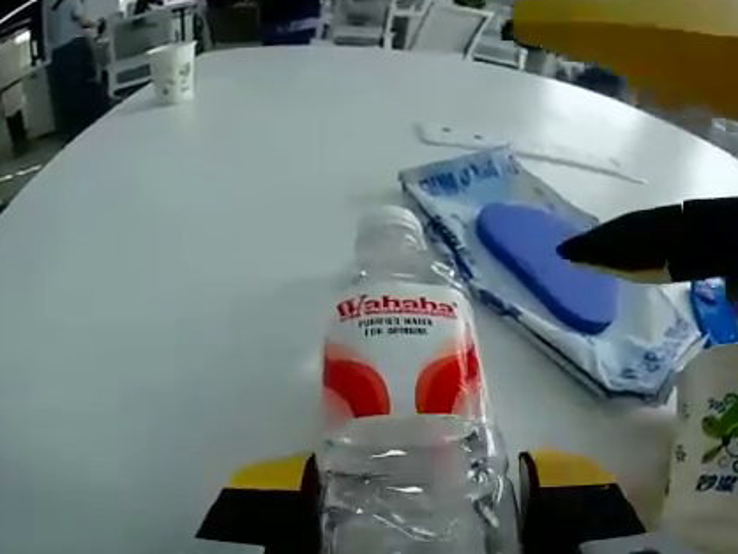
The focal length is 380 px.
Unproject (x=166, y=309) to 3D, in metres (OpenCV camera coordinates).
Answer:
(-0.107, 0.015, 0.176)

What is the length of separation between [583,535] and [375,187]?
252 mm

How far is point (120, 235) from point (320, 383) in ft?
0.597

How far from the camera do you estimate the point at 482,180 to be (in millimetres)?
266

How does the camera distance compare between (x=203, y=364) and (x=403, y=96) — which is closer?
(x=203, y=364)

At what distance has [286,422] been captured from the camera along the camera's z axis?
13.9cm

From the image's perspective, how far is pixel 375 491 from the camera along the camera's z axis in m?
0.078

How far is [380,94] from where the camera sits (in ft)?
1.509

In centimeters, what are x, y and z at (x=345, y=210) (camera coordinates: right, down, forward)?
(-1.6, -4.4, 24.7)

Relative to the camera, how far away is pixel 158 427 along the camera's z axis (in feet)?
0.425

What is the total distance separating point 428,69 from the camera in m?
0.619

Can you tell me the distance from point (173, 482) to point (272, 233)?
153 mm

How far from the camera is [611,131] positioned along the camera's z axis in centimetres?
51.8

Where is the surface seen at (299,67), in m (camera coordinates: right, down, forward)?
(-0.127, -0.359, 0.564)

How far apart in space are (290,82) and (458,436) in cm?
53.8

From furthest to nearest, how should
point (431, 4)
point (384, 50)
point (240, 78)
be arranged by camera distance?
point (431, 4), point (384, 50), point (240, 78)

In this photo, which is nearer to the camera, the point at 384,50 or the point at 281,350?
the point at 281,350

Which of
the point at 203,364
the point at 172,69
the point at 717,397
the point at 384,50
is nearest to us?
the point at 717,397

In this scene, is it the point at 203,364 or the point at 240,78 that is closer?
the point at 203,364

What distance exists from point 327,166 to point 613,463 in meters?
0.278

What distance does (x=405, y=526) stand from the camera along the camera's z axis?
71 mm

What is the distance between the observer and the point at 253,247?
0.702 feet

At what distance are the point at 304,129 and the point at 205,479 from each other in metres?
0.321
